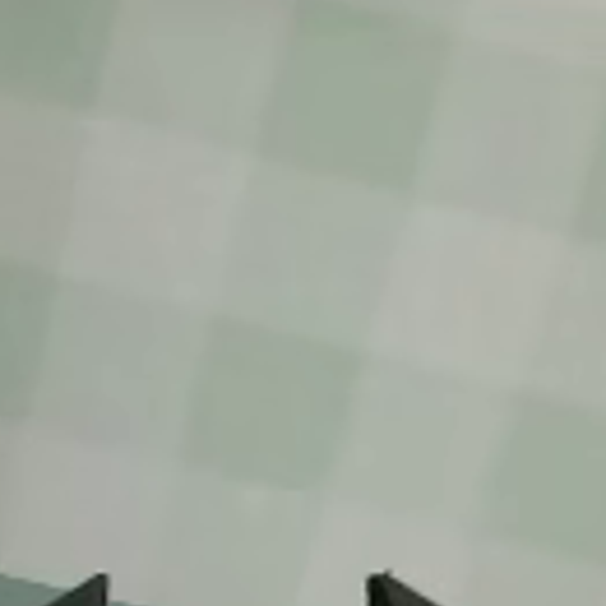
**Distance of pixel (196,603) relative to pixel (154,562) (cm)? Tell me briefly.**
They're about 1.6 cm apart.

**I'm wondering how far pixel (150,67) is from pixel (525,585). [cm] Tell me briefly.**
About 16.6 cm, straight-line.

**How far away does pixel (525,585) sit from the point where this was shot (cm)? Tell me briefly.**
Around 28.3 cm.

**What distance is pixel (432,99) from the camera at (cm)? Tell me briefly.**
Somewhere near 27.0 cm.

